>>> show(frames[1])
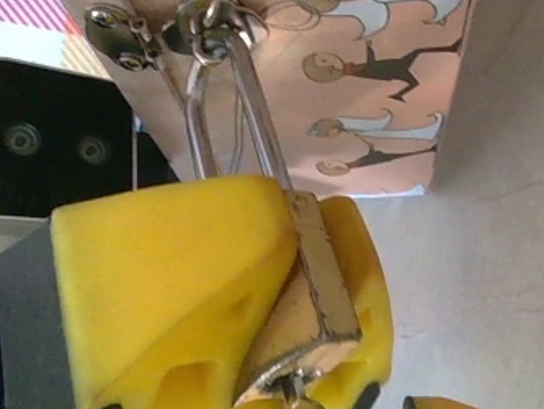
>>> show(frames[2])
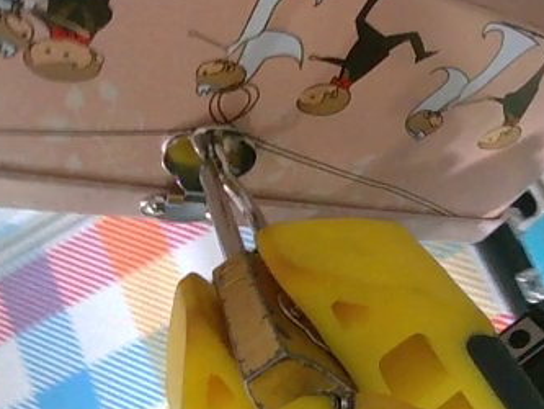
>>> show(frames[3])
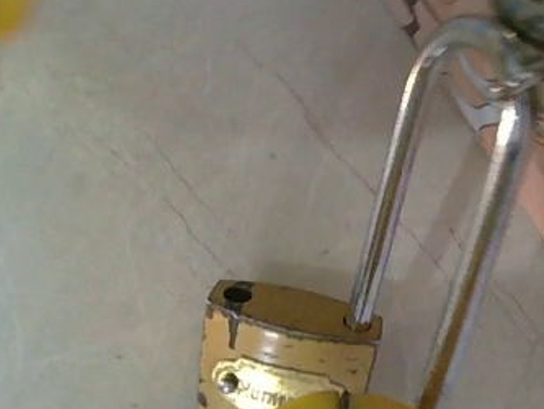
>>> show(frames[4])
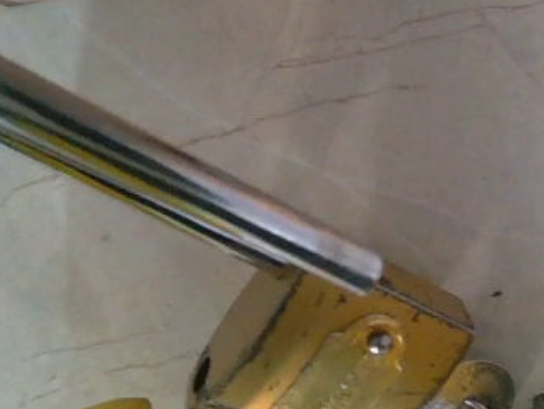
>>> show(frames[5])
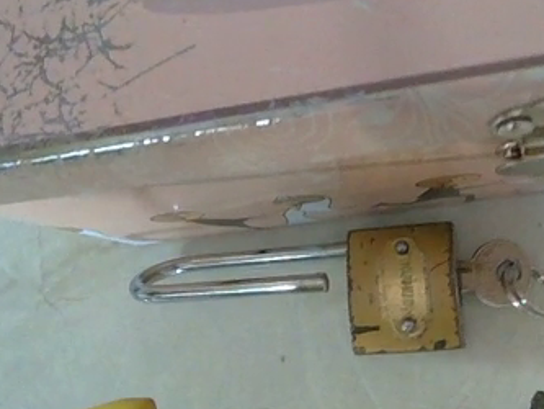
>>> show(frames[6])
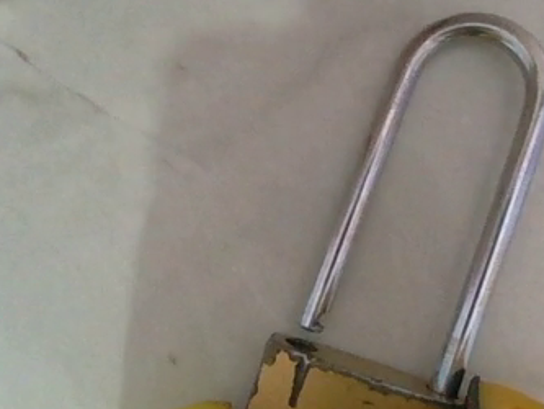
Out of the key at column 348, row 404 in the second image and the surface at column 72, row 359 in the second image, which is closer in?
key at column 348, row 404 in the second image
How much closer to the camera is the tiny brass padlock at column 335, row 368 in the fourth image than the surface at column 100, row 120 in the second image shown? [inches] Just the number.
2.4
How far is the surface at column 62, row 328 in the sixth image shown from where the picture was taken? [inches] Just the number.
4.0
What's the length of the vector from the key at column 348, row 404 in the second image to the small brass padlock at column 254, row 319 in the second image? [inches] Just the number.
0.8
